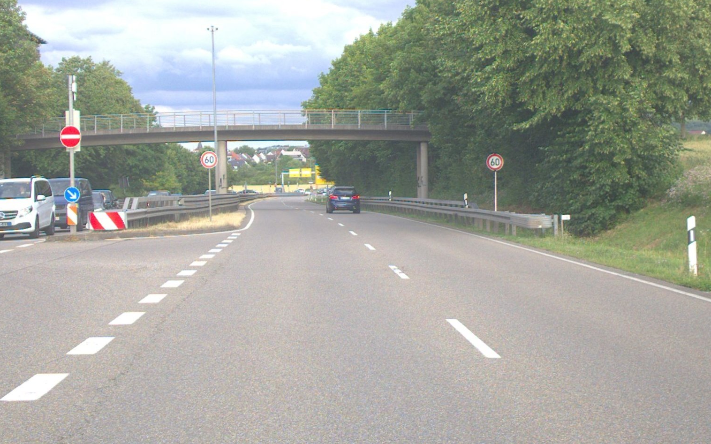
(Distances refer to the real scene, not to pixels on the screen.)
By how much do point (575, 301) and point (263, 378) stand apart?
9206 mm

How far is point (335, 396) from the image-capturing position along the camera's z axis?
1153 centimetres

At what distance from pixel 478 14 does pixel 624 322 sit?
1256 inches

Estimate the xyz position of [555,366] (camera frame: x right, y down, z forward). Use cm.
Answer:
(168, 121, 1358)

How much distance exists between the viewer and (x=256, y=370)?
13.2 metres

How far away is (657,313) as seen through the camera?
63.2 ft

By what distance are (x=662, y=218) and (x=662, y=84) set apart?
472cm

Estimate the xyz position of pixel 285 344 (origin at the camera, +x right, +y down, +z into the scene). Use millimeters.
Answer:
(-656, 1145, 15065)

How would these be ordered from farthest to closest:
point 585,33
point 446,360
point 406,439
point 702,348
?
point 585,33 > point 702,348 > point 446,360 > point 406,439

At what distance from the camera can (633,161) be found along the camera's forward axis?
48317 mm

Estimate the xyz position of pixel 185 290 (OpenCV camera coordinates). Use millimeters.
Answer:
(-2412, 963, 22693)

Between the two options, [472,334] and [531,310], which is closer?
[472,334]

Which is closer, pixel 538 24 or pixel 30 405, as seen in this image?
pixel 30 405

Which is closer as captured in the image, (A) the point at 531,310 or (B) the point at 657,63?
(A) the point at 531,310

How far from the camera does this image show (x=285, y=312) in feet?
62.2

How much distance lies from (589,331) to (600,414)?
6153 millimetres

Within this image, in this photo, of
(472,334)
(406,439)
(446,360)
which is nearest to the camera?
(406,439)

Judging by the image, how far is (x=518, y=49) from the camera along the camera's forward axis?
160 feet

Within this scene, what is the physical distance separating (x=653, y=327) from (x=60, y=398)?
798 centimetres

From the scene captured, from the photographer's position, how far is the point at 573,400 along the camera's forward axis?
37.7ft

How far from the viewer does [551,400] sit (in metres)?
11.6

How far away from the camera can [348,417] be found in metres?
10.6

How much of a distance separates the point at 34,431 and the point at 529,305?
11.4 metres
